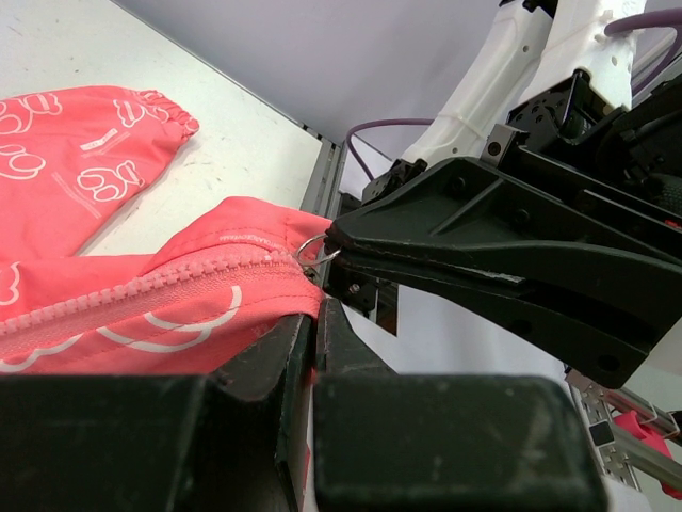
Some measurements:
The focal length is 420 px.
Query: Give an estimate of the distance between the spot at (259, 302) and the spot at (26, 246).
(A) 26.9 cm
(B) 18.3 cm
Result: A
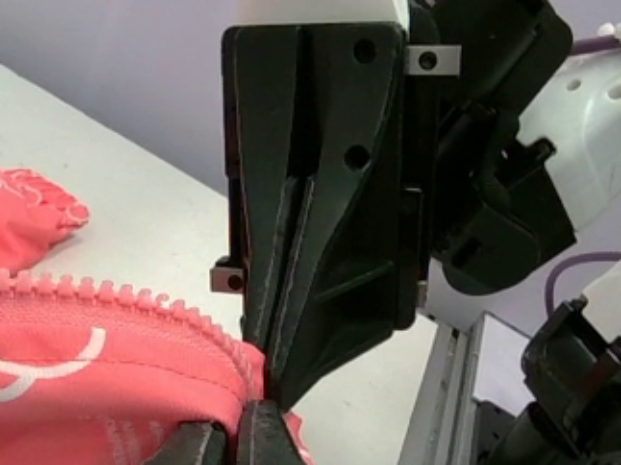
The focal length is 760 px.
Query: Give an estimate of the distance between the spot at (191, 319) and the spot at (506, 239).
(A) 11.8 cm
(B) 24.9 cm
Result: B
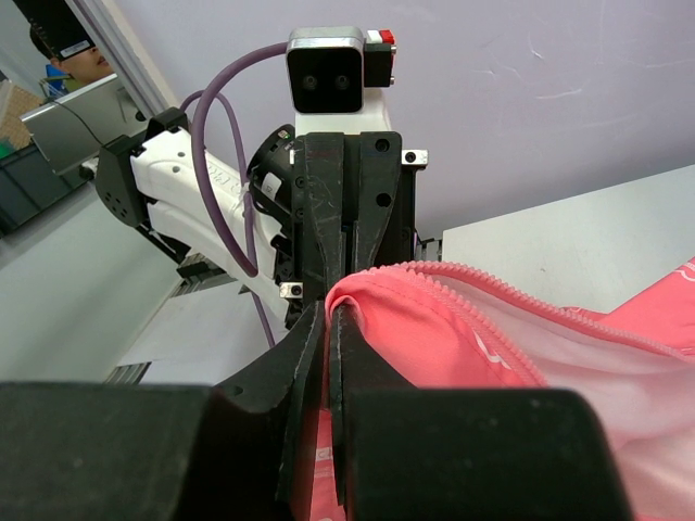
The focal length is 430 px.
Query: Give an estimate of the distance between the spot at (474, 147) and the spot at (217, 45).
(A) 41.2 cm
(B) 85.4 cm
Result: A
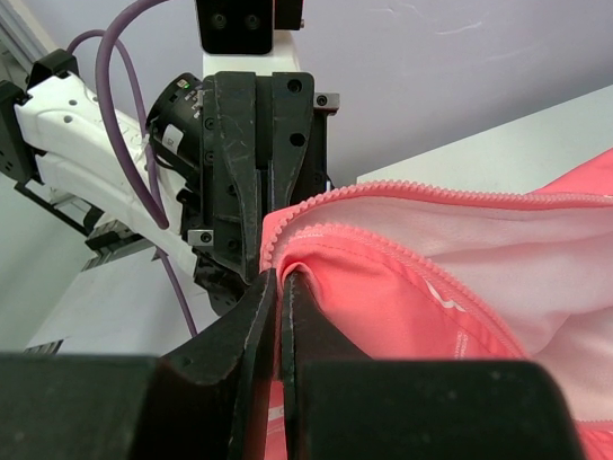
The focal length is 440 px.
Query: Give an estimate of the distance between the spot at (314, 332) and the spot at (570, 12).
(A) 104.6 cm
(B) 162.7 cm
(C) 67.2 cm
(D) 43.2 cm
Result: C
